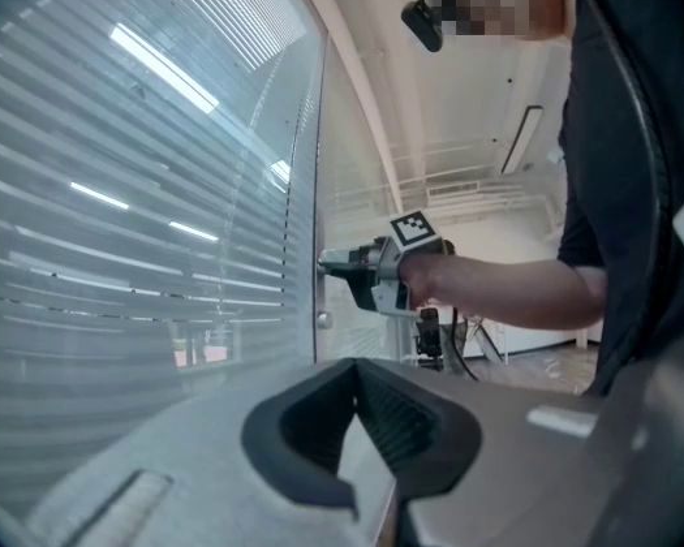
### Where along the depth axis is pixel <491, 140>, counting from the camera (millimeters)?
It's 1982 mm away.

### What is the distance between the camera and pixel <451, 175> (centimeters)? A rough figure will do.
Looks like 281 cm.

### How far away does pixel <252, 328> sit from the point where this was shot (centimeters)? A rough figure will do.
The depth is 24 cm.

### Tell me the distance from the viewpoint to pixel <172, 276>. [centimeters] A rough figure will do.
Its depth is about 15 cm.

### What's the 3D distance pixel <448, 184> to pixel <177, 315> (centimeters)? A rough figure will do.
349 cm or so.

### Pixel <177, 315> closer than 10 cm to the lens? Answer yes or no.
No.

